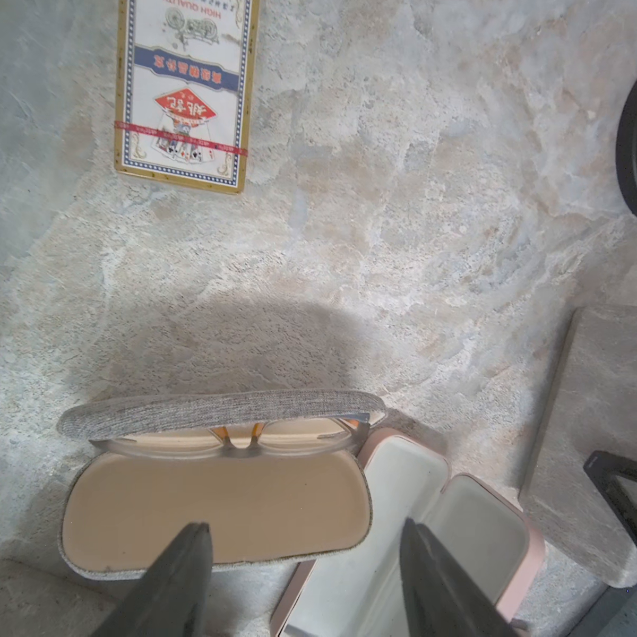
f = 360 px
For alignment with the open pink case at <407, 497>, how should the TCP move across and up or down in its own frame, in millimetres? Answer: The in-plane displacement from the gripper axis to the open pink case at <407, 497> amounts to 72 millimetres right and 123 millimetres down.
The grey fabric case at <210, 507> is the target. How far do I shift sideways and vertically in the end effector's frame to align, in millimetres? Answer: To center the grey fabric case at <210, 507> on the tool axis, the gripper moves 51 millimetres left and 74 millimetres down.
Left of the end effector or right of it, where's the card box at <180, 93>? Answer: I'm going with left.
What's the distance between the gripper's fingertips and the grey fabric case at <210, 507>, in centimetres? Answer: About 11.3 centimetres from the grey fabric case at <210, 507>.
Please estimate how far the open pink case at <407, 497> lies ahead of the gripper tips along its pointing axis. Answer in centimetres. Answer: 11.5 centimetres more.
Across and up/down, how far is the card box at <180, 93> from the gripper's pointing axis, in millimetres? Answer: In the tool frame, pointing the fingers straight at the card box at <180, 93> calls for a shift of 58 millimetres left and 107 millimetres up.
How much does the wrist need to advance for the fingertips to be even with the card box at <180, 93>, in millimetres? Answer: About 130 millimetres.
